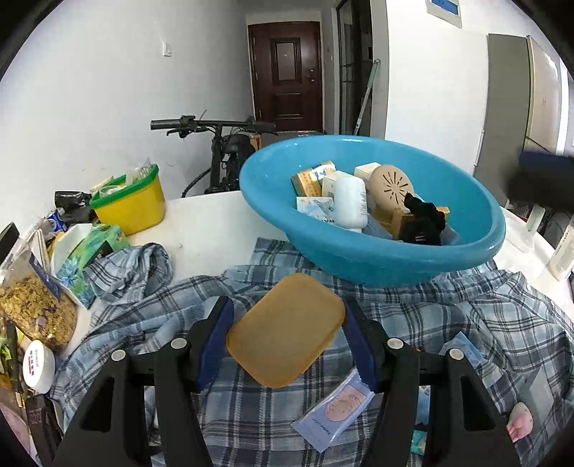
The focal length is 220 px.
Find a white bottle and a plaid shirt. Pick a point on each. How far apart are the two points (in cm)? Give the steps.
White bottle: pixel (349, 214), depth: about 24.1 cm
Plaid shirt: pixel (240, 409), depth: about 13.9 cm
Gap in the image plane: about 19.9 cm
Depth gap = 24.1 - 13.9 = 10.2 cm
Total distance = sqrt(gap in the image plane^2 + depth gap^2) = sqrt(19.9^2 + 10.2^2) = 22.4 cm
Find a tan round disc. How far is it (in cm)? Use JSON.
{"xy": [389, 184], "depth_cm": 28.6}
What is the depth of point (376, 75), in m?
1.119
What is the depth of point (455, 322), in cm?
16.5
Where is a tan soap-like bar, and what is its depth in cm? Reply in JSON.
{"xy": [278, 339], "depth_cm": 9.8}
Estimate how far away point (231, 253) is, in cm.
28.4
